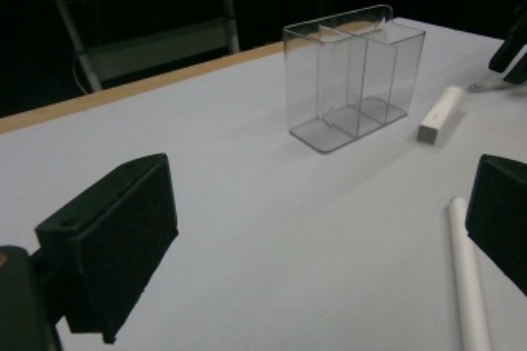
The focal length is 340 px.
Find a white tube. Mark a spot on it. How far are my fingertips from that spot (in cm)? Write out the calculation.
Where the fingertips would meet: pixel (312, 170), depth ≈ 10.8 cm
White tube: pixel (478, 350), depth ≈ 16.3 cm
Forward = object depth - fingertip depth = 16.3 - 10.8 = 5.5 cm
Right of the fingertips ≈ 8.4 cm
Down from the fingertips ≈ 8.6 cm
Straight-line distance = √(forward² + right² + down²) = √(5.5² + 8.4² + 8.6²) = 13.2 cm
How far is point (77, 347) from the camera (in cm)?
18.0
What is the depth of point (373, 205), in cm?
26.0
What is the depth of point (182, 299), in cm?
20.1
